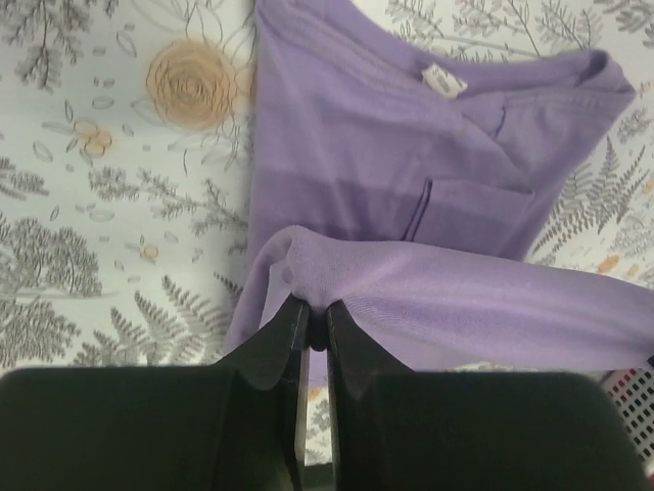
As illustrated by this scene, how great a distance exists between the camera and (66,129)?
0.582 ft

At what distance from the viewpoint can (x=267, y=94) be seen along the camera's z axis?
0.19 metres

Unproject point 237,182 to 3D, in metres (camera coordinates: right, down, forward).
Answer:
(-0.044, -0.036, 0.216)

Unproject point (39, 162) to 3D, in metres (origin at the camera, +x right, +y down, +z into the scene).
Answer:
(-0.128, -0.040, 0.182)

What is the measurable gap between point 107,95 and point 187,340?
159mm

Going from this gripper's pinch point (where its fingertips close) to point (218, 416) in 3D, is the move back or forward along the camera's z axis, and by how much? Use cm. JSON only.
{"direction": "back", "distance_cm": 10.8}

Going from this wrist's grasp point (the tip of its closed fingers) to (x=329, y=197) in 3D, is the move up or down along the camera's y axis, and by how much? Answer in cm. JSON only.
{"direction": "up", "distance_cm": 4.7}

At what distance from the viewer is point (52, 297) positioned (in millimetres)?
221

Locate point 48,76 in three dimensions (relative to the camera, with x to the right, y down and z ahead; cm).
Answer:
(-11.3, -7.2, 16.5)

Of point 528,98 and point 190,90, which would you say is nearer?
point 190,90

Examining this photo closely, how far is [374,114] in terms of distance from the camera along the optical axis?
211mm

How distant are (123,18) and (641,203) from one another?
15.57 inches

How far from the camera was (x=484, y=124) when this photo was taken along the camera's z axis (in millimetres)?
234

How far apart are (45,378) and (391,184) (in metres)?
0.22

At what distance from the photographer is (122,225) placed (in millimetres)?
210

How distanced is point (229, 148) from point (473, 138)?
0.14 meters

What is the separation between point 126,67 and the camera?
0.17 metres

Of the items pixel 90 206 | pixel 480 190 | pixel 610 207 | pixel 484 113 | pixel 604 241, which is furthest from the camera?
pixel 604 241

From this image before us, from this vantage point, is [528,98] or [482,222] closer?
[528,98]

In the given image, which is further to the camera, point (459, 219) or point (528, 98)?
point (459, 219)

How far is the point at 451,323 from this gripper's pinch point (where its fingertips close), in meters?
0.08

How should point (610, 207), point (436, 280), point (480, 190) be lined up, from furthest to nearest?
point (610, 207) → point (480, 190) → point (436, 280)

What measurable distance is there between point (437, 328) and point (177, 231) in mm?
146

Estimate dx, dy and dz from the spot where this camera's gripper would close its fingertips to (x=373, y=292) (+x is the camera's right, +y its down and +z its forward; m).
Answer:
(0.024, 0.000, 0.020)

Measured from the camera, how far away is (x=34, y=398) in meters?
0.03

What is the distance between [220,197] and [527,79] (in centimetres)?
19.1

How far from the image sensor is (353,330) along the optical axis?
10.0 cm
